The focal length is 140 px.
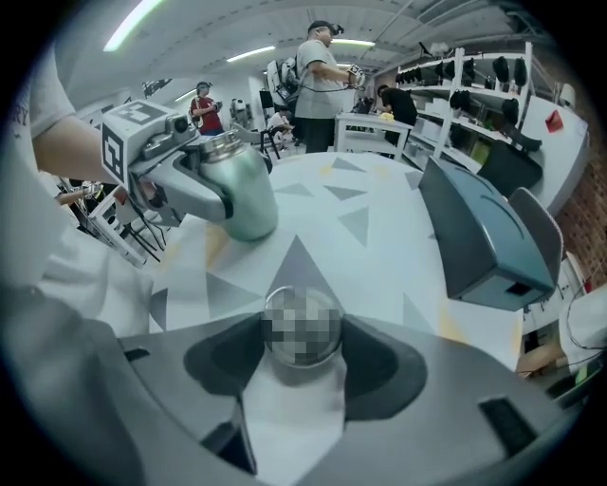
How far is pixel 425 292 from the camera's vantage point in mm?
118

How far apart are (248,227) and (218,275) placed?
0.067 m

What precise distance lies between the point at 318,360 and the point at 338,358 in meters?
0.034

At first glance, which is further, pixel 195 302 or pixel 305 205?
pixel 305 205

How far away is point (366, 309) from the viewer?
0.380 feet

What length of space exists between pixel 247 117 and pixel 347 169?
18.702ft

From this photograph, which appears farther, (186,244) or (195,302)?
(186,244)

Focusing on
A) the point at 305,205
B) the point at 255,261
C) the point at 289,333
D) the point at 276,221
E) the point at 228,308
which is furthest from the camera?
the point at 305,205

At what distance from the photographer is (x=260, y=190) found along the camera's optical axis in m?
0.135

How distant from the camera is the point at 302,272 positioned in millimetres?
143

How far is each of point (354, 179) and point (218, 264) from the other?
0.892 ft

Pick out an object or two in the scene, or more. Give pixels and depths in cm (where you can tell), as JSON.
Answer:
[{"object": "lid", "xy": [301, 334], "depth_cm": 7.9}, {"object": "dark blue-grey case", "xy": [485, 238]}]

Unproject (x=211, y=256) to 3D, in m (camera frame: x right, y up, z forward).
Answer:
(-0.122, -0.017, 0.165)

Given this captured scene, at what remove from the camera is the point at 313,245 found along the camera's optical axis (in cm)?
16.4

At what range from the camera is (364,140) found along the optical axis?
1039 mm

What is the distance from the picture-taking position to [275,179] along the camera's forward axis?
0.912 feet

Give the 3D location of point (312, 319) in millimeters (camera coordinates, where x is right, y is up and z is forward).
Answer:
(4, -49, 86)

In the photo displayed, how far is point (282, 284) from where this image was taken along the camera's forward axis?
13.7cm
